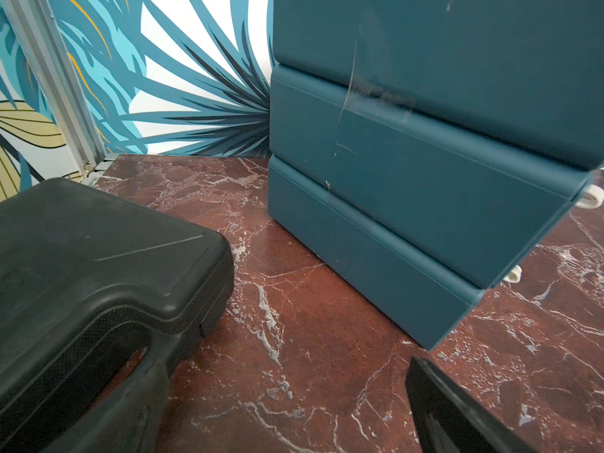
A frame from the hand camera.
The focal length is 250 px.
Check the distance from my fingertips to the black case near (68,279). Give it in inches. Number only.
5.6
